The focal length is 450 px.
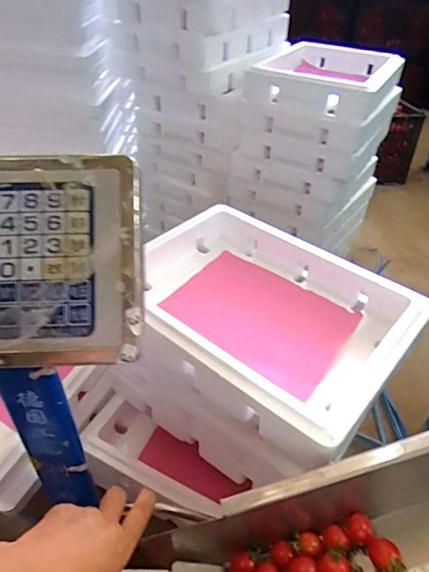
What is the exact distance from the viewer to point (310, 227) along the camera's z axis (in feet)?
3.318

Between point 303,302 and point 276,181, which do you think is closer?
point 303,302

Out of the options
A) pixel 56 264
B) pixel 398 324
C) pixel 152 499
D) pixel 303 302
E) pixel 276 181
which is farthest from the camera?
pixel 276 181

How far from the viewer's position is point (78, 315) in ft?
1.017

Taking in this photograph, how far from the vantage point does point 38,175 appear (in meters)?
0.312

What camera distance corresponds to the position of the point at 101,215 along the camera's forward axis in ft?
1.040

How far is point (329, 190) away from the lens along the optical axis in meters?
0.947

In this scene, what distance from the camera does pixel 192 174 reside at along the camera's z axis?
44.73 inches

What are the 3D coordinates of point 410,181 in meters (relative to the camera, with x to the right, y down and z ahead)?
(0.814, -0.434, 1.859)

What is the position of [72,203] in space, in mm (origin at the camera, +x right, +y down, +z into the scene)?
(-100, -58, 313)

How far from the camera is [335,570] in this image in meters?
0.379

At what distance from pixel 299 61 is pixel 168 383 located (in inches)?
35.00

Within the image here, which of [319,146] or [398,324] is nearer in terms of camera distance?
[398,324]

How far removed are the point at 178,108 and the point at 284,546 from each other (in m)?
0.908

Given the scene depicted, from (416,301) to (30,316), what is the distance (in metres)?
0.434

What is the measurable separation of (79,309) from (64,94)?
32.45 inches

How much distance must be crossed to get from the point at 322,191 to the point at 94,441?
0.666 m

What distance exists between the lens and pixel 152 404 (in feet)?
2.137

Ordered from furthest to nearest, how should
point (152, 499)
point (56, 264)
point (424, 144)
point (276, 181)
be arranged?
1. point (424, 144)
2. point (276, 181)
3. point (152, 499)
4. point (56, 264)

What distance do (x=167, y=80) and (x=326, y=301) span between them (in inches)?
27.13

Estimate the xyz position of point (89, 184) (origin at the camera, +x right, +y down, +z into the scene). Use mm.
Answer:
(-88, -72, 314)

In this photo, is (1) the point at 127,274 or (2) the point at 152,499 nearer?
(1) the point at 127,274

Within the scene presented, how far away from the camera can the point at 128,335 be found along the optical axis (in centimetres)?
31.2
